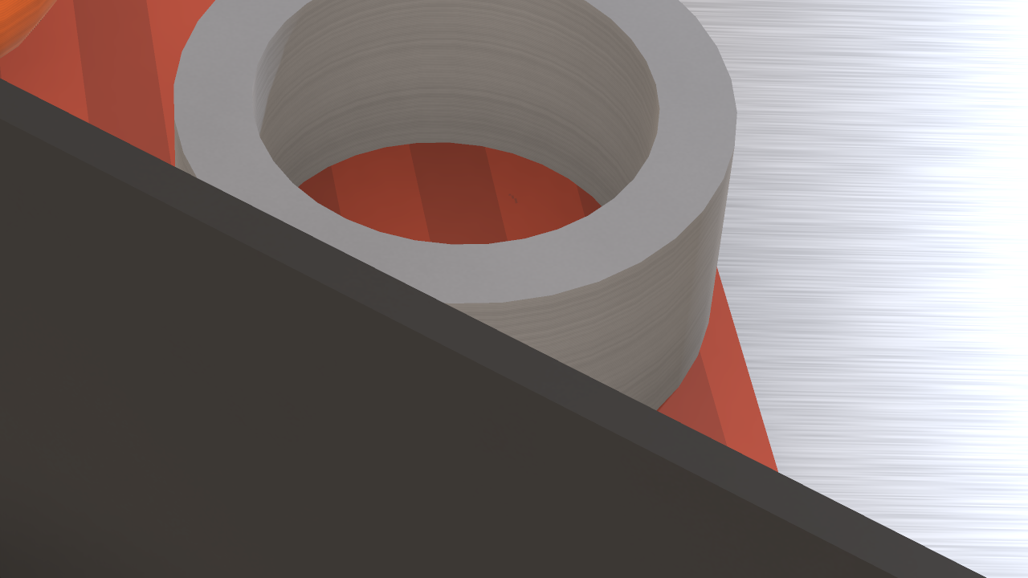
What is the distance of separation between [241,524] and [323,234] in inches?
2.91

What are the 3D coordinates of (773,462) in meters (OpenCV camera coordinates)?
(0.049, 0.033, 0.636)

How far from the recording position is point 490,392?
0.49 metres

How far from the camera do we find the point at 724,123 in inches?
24.78

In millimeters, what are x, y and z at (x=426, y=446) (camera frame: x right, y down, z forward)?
(-13, 24, 507)

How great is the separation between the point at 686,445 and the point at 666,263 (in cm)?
13.6

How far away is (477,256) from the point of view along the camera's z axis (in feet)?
1.98

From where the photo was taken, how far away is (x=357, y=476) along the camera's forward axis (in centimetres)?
52.1

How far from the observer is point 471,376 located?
490mm

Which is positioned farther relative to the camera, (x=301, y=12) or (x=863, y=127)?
(x=863, y=127)

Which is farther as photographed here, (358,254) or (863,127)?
(863,127)

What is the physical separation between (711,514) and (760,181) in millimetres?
221

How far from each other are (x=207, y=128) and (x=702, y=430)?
4.32 inches

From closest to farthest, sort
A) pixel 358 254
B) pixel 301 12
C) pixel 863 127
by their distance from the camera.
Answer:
1. pixel 358 254
2. pixel 301 12
3. pixel 863 127

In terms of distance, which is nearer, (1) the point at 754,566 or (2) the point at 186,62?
(1) the point at 754,566

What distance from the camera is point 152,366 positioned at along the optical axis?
534 mm

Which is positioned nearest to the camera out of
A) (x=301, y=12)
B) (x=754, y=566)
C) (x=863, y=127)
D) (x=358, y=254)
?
(x=754, y=566)

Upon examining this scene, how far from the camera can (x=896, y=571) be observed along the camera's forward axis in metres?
0.47

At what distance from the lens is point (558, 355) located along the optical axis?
609 mm

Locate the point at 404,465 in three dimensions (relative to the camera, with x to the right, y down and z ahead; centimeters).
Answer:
(-1.7, 2.7, 51.3)

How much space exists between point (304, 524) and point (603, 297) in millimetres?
90

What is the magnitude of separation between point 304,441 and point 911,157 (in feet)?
0.71

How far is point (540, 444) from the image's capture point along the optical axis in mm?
491
